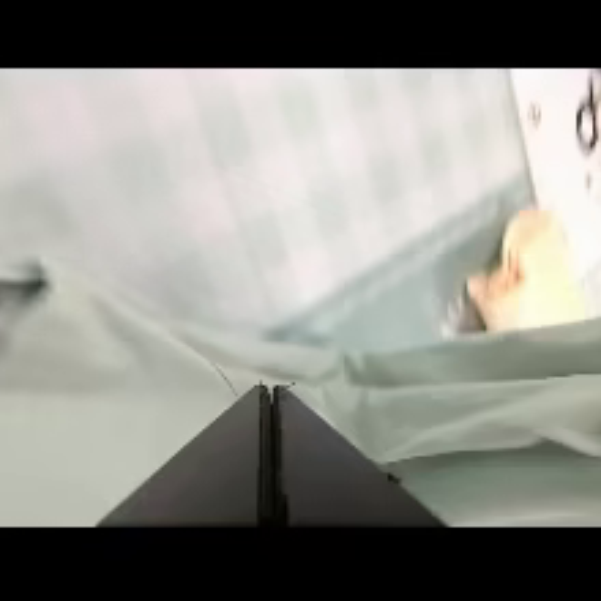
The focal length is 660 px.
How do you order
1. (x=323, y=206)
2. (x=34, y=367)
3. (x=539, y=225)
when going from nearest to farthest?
(x=34, y=367) → (x=323, y=206) → (x=539, y=225)

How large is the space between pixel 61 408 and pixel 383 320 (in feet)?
0.971

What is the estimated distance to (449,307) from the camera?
25.68 inches

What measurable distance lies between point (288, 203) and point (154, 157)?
0.393ft

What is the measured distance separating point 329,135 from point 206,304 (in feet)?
0.606

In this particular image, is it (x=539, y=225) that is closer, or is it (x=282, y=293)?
(x=282, y=293)

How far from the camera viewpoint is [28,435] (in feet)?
1.263

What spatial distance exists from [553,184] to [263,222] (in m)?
0.447

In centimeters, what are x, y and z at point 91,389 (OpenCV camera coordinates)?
(-13.2, 5.6, 41.0)

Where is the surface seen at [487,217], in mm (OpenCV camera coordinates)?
(197, -88, 700)

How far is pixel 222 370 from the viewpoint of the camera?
1.555 ft

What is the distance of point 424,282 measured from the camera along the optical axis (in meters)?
0.628

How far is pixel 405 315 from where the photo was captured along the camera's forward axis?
23.98 inches

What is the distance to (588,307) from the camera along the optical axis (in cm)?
82.1

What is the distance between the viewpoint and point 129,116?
425mm

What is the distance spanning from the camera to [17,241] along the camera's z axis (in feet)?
1.247

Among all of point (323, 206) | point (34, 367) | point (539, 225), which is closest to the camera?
point (34, 367)

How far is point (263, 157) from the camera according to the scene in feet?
1.642

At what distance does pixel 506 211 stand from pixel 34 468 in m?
0.549

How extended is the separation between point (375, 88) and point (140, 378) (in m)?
0.331

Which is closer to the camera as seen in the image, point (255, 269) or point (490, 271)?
point (255, 269)

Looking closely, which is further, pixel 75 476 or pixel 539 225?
pixel 539 225

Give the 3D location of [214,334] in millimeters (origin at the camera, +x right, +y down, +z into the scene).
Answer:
(-62, 25, 471)
